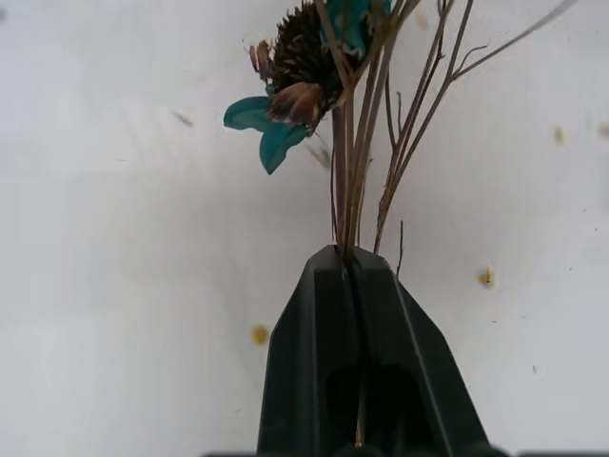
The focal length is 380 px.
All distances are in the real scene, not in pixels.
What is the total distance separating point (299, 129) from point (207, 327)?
0.10 m

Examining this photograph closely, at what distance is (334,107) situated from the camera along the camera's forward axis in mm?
98

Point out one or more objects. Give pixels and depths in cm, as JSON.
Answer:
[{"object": "stems", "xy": [355, 181], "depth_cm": 9.6}]

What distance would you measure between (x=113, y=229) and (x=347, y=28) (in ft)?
0.42

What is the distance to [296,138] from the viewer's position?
0.10 metres

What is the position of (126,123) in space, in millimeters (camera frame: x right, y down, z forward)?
(-79, -47, 164)

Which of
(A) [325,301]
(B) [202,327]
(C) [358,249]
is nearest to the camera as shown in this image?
(A) [325,301]

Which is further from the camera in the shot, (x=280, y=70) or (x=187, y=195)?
(x=187, y=195)

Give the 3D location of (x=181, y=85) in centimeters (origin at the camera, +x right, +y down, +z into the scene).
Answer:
(-5.5, -6.4, 16.5)

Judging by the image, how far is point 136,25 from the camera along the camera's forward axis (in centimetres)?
16.6

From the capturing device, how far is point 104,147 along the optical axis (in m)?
0.16

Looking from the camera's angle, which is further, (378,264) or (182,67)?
(182,67)

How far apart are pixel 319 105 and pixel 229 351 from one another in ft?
0.36

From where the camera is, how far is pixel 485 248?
166 millimetres

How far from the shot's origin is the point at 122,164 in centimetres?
16.3

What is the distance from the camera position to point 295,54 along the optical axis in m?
0.10

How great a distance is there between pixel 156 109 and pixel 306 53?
96 millimetres

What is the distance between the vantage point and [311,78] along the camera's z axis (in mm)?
96
